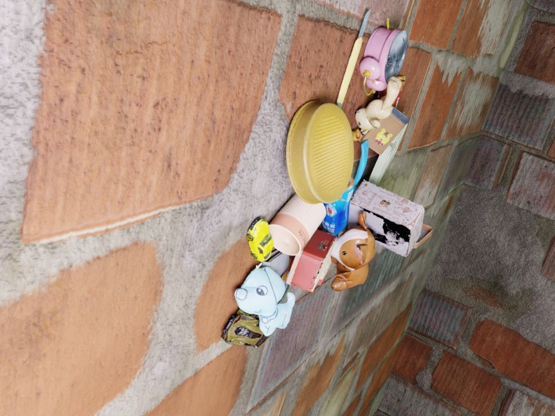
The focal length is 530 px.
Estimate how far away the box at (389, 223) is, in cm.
135.6
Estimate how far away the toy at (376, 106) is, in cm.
117.6
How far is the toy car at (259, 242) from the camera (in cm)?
100.8
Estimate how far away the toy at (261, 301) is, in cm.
105.1
